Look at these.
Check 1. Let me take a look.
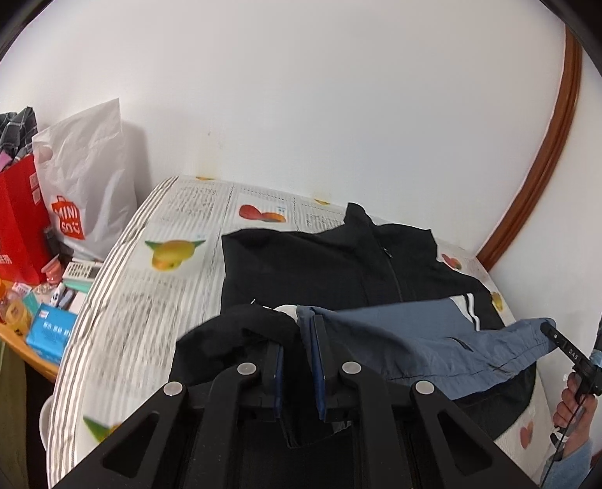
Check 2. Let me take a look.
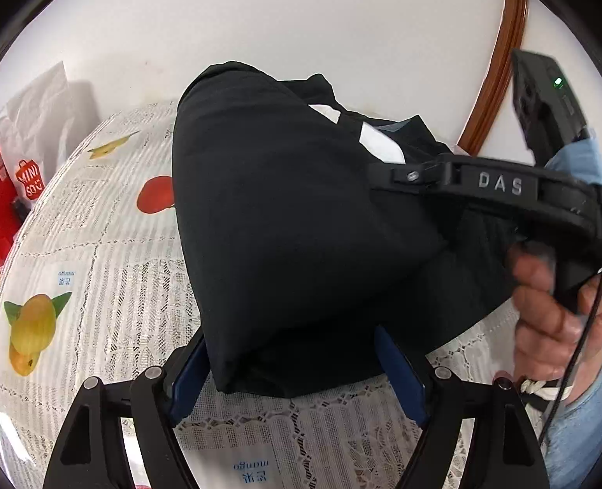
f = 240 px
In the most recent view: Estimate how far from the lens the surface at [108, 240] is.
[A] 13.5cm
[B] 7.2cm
A
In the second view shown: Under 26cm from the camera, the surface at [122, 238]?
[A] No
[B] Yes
B
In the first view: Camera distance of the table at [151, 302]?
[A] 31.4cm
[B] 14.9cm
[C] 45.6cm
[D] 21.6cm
D
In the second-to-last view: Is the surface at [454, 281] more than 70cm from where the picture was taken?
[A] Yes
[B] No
B
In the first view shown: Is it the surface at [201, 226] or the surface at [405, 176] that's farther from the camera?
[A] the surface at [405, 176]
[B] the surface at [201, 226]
A
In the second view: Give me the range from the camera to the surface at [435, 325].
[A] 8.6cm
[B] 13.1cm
B
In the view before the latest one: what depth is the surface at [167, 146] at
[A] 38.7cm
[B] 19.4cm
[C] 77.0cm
A
